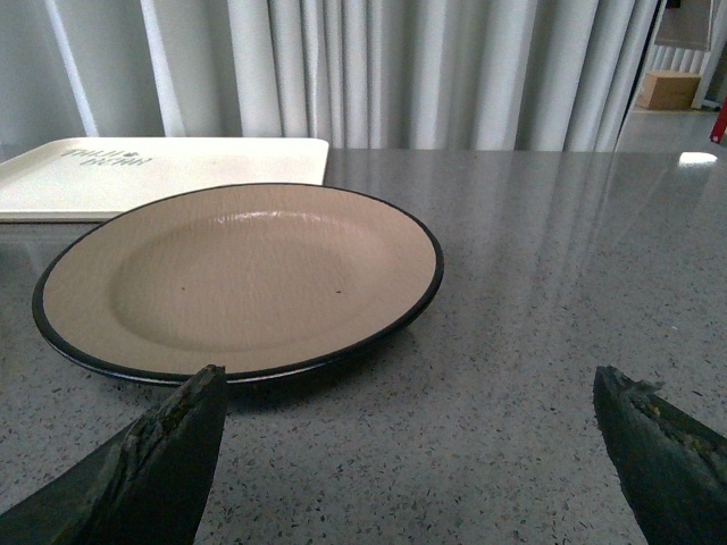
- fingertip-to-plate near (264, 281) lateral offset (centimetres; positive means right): -7.3
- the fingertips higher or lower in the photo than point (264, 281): lower
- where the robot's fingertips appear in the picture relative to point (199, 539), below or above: above
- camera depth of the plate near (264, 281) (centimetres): 29.1
